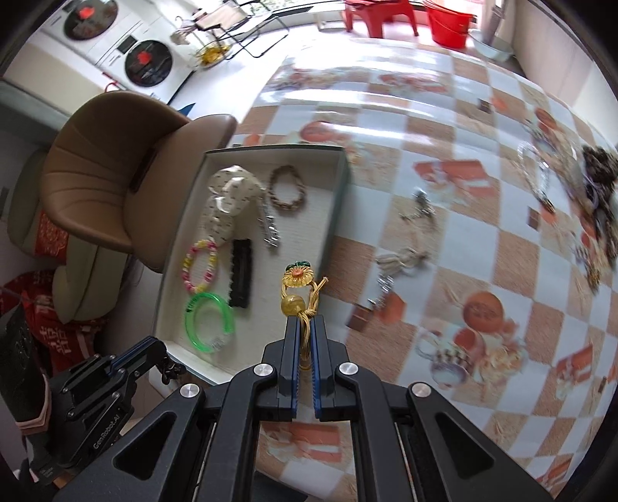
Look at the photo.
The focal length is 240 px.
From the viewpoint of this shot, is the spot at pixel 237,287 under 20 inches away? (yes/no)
Yes
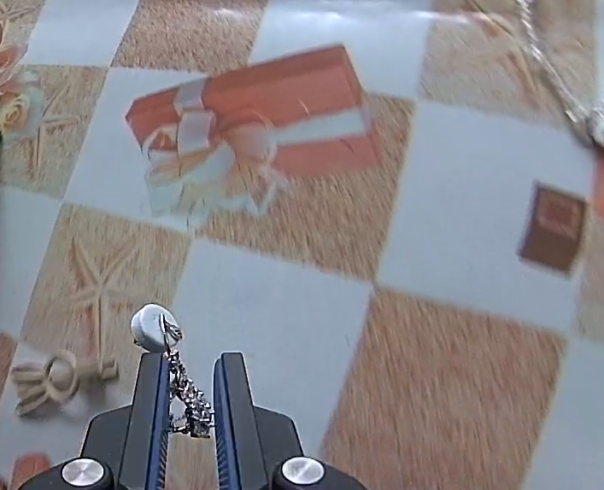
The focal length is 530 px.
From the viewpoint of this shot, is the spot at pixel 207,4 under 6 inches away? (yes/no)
No
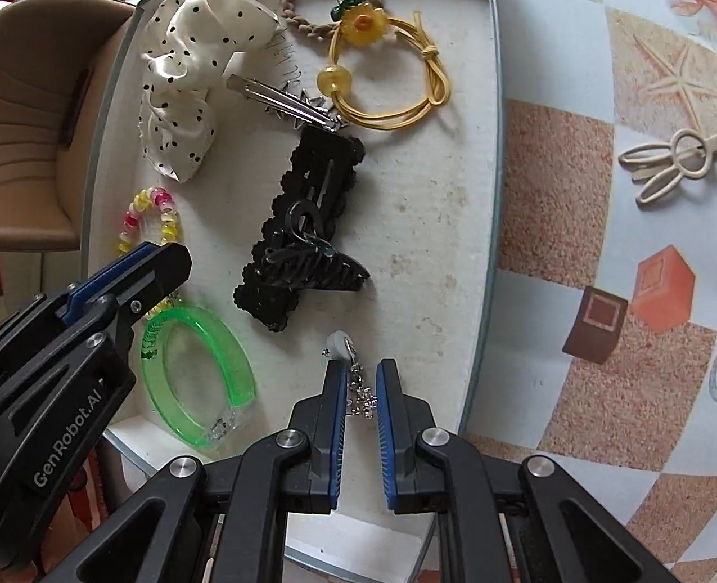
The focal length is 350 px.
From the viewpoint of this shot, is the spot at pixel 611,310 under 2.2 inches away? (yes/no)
No
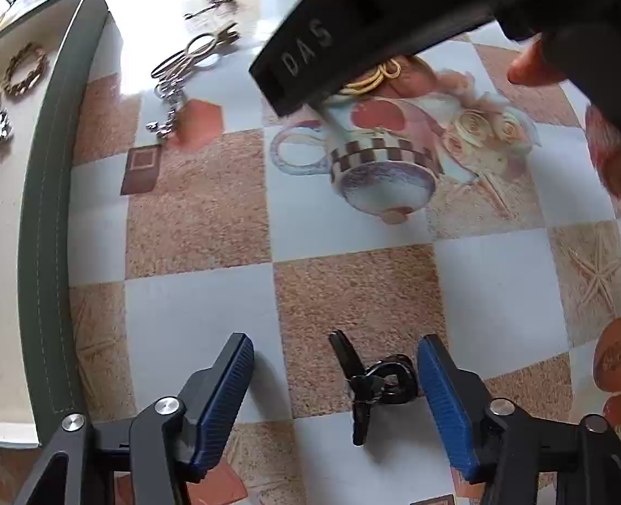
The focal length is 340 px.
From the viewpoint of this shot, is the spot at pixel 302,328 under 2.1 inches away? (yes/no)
No
